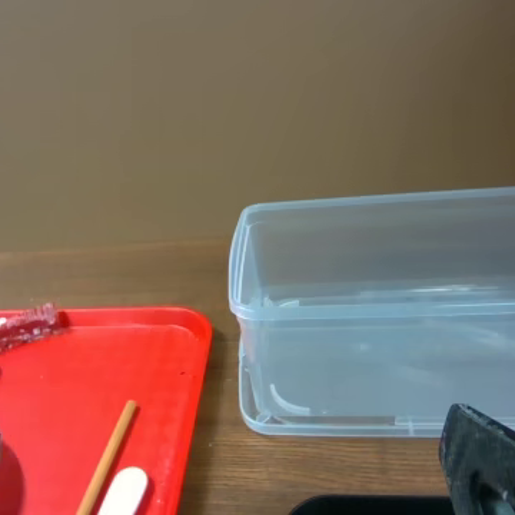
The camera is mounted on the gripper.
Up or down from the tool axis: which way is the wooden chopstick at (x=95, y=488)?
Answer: down
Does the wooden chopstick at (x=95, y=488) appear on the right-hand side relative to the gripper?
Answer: no
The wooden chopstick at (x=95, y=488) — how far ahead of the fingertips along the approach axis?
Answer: 13 centimetres
